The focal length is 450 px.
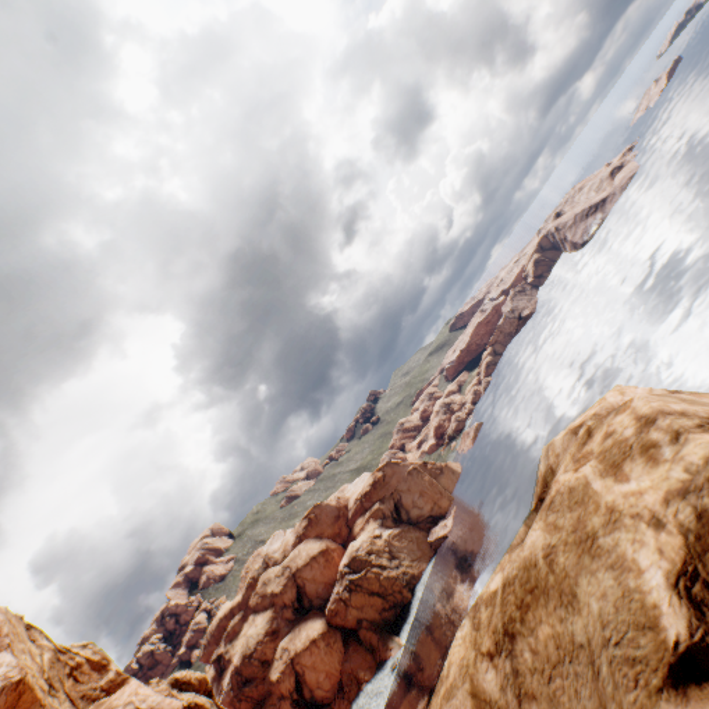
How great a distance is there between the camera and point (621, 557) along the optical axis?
2.78 m

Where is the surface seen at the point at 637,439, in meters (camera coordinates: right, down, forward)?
(2.06, 0.60, 3.18)

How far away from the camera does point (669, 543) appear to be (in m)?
2.44

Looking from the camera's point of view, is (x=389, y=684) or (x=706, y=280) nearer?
(x=706, y=280)

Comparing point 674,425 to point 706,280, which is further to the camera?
point 706,280

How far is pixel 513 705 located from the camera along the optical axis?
353cm

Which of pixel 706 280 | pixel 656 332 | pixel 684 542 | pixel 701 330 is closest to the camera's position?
pixel 684 542

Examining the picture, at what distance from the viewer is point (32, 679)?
31.2 m

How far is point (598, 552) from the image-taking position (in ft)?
9.97

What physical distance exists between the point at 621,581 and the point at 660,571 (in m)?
0.33

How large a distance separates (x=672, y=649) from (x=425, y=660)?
289 ft

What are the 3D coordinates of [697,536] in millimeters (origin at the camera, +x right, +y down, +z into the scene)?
(1769, 929, 2281)

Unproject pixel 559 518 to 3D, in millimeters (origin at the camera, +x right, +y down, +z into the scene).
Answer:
(1726, 1358, 3767)

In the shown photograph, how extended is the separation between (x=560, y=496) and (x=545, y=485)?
121 cm

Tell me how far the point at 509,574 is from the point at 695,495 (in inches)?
86.2

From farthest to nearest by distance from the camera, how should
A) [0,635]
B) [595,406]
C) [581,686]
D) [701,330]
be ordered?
1. [701,330]
2. [0,635]
3. [595,406]
4. [581,686]

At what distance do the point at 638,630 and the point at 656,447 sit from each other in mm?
1104

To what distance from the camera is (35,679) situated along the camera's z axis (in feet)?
108

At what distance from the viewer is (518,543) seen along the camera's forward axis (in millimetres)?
4764

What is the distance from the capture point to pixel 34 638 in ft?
121

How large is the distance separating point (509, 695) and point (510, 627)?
446 mm

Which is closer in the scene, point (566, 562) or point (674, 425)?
point (674, 425)

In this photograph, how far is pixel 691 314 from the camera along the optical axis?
191 ft
